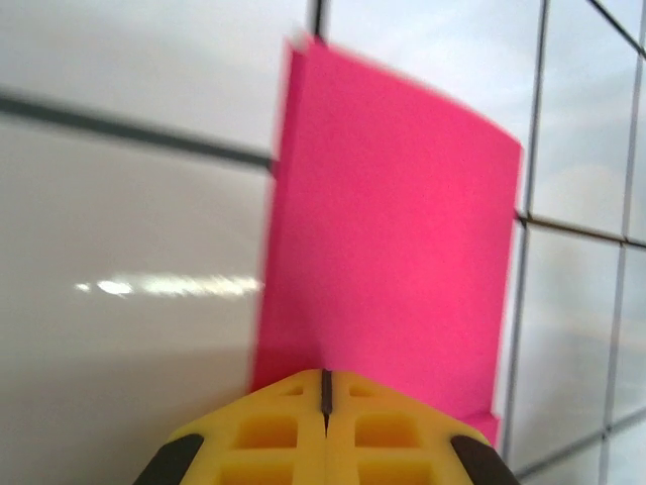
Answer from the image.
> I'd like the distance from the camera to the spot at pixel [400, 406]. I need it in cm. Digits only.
7.3
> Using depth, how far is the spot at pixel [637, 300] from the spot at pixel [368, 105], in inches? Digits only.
8.5
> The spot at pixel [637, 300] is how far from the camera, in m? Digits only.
0.223
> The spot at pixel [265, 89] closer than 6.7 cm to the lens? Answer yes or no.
No
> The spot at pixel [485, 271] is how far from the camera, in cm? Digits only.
13.4
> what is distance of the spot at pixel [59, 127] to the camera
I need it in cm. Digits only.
6.4
